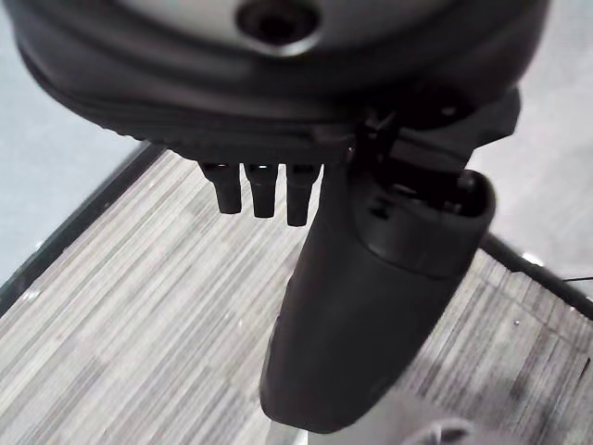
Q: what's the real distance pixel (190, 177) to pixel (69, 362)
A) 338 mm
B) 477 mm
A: B) 477 mm
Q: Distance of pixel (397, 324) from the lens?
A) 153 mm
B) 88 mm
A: B) 88 mm
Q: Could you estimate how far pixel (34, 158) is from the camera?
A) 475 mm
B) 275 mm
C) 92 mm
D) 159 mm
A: A) 475 mm
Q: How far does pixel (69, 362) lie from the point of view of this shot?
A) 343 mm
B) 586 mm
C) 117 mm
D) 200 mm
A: B) 586 mm
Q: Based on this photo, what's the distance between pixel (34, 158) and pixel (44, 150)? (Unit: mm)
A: 19 mm
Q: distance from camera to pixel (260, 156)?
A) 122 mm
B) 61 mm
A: B) 61 mm
